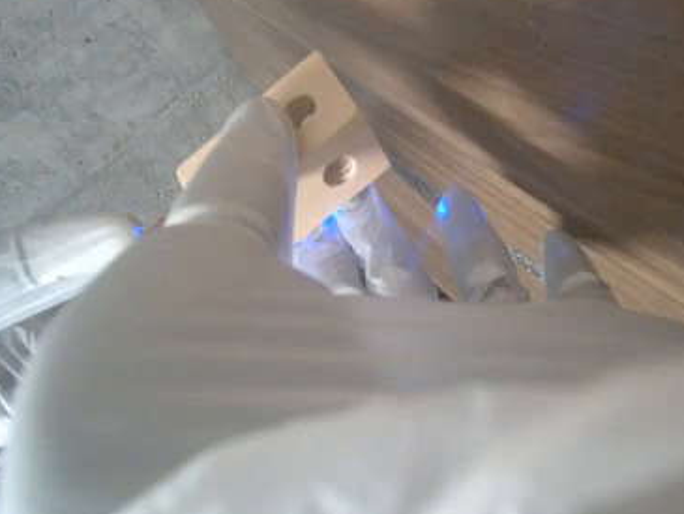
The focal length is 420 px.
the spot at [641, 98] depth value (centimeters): 10.8
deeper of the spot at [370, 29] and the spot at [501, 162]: spot at [370, 29]
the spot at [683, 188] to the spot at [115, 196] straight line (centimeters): 82.9
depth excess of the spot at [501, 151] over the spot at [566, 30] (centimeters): 7.5
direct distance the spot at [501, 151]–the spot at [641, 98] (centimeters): 8.6
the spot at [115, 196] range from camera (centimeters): 79.0
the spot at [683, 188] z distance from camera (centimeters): 11.3
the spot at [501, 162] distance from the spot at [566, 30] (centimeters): 8.5
